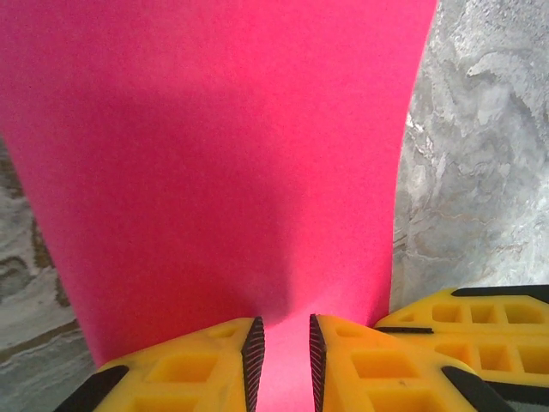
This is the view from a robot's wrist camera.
Is the point at [375, 97] more remote from the camera than the point at [106, 359]?
[A] Yes
[B] No
A
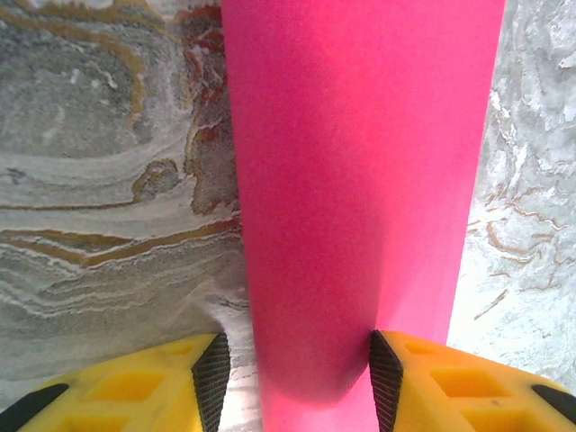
Is the point at [496, 344] more remote from the camera than the point at [476, 71]?
[A] Yes
[B] No
A
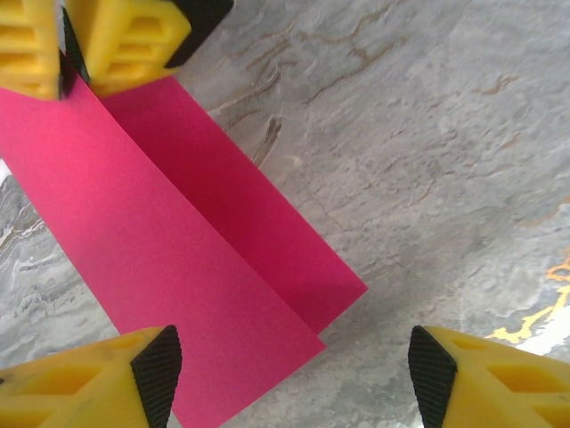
Is the point at [193, 161] more remote from the camera than the point at [61, 118]?
[A] No
[B] Yes
B
